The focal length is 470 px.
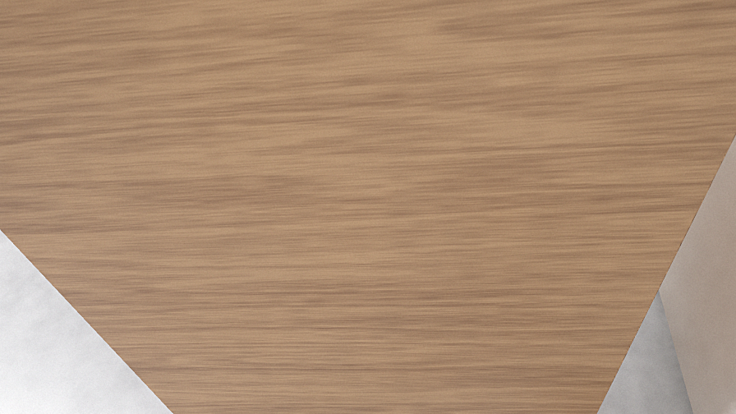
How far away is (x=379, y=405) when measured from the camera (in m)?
0.471

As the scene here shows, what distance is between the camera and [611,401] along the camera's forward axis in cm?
54.5

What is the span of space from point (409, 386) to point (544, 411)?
137mm

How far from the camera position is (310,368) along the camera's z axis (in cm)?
42.6

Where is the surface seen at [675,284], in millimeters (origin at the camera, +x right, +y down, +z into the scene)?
(382, 96, 589)

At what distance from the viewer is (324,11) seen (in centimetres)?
20.4

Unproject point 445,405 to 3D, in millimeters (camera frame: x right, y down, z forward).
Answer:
(75, 193, 461)

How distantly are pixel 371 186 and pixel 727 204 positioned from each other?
0.414 meters

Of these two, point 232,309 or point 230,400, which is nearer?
point 232,309

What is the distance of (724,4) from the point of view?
0.192m

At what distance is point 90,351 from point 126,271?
0.434m

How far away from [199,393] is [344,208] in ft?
1.015

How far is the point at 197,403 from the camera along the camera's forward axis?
1.624 feet

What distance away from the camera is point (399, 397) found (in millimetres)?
455

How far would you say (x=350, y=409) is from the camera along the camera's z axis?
1.579 ft

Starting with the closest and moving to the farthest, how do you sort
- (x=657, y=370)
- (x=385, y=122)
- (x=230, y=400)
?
(x=385, y=122)
(x=230, y=400)
(x=657, y=370)

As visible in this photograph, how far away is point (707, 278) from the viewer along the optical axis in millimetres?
510

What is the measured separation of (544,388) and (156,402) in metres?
0.476

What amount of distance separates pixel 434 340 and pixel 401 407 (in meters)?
0.129

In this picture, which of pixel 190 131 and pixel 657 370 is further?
pixel 657 370

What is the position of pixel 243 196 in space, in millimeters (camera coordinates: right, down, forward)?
(-74, -6, 283)

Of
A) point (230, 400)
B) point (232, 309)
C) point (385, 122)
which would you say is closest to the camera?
point (385, 122)

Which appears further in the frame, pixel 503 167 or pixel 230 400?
pixel 230 400
